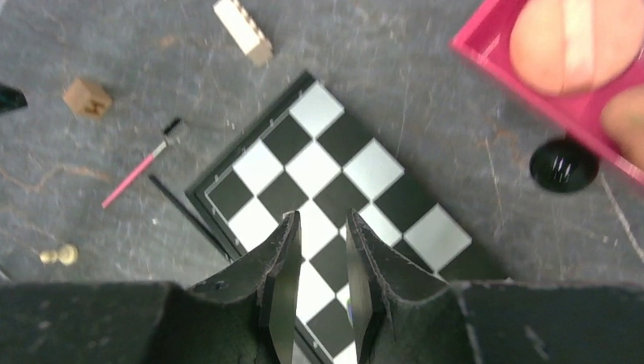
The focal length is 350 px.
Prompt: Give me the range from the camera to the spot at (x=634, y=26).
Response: Approximately 6.5 in.

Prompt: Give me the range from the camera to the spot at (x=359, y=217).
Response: Approximately 5.4 in.

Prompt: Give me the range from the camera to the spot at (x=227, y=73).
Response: Approximately 14.5 in.

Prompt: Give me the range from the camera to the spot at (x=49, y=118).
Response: Approximately 16.9 in.

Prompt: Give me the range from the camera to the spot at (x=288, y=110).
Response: Approximately 12.0 in.

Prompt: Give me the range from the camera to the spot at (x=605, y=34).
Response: Approximately 6.6 in.

